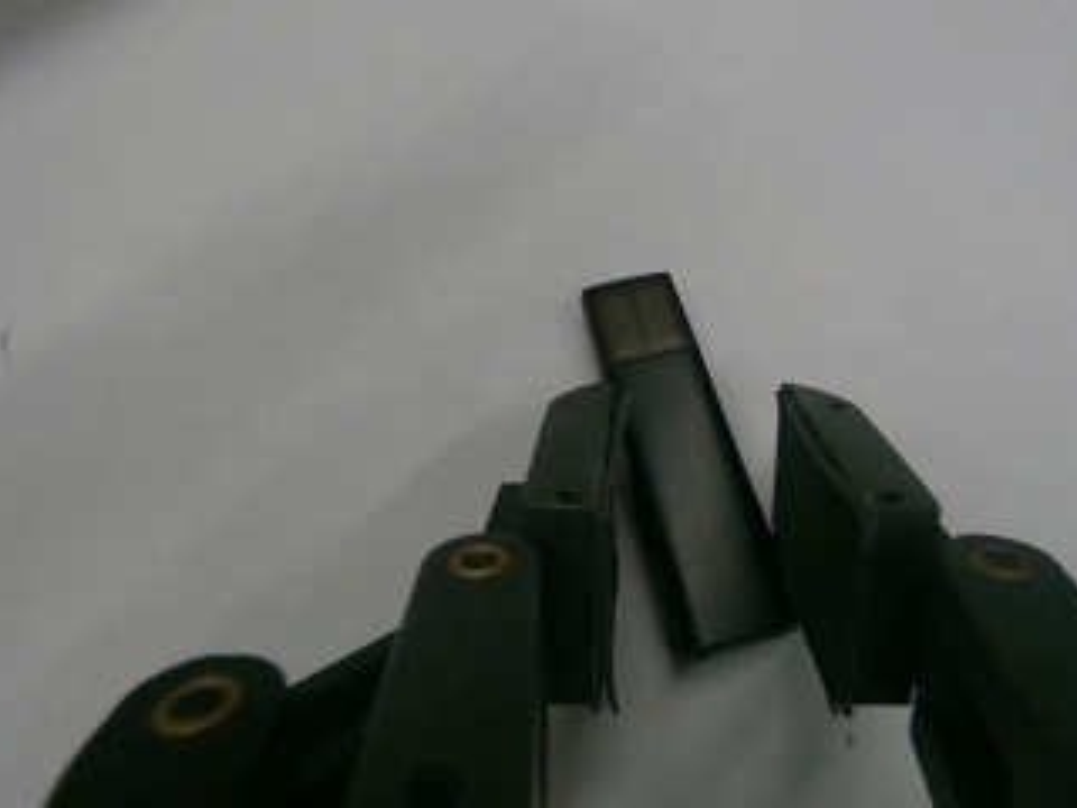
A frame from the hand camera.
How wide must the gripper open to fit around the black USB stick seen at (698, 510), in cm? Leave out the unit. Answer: 1.4
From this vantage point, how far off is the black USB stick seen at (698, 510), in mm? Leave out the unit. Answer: 93
